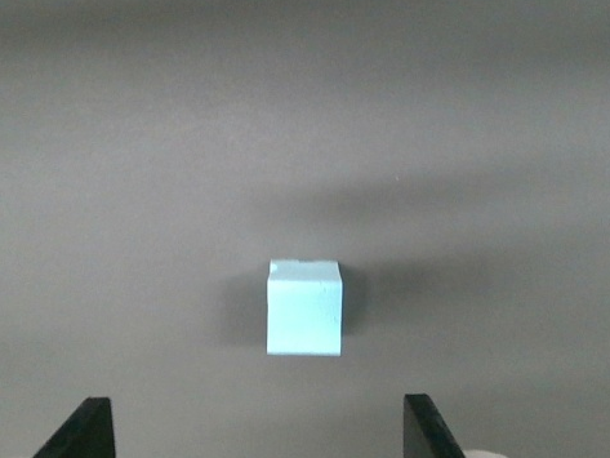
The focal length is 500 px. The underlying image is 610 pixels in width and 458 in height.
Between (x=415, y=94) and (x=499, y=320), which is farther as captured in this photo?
(x=499, y=320)

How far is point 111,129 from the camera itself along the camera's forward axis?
0.412 meters

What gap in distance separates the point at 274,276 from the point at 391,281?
0.114 metres

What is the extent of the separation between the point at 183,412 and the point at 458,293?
274mm

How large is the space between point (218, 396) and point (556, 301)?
0.316m

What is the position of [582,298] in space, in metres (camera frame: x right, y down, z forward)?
(0.246, 0.062, 0.446)

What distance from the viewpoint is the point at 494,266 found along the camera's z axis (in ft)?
1.441

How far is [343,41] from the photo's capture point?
15.92 inches

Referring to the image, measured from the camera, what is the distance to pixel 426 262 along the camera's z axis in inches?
17.23

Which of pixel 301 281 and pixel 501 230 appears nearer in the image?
pixel 301 281

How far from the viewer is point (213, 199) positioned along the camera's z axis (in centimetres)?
42.5

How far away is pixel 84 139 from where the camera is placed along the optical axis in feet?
1.356

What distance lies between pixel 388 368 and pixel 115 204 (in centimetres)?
28.2

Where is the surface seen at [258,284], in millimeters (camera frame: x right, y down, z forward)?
(-41, 49, 439)

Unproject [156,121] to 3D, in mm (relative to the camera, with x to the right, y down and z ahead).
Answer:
(-123, -89, 412)

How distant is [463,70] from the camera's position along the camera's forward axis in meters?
0.410

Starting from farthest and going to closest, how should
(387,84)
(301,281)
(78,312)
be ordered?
(78,312) > (387,84) > (301,281)

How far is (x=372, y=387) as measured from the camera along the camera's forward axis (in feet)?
1.501

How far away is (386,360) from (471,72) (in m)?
0.257

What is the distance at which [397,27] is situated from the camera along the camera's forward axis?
0.403 meters

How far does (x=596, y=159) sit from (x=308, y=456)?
0.367 metres

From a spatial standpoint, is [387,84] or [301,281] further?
[387,84]

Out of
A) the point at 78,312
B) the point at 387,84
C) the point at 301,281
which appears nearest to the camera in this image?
the point at 301,281
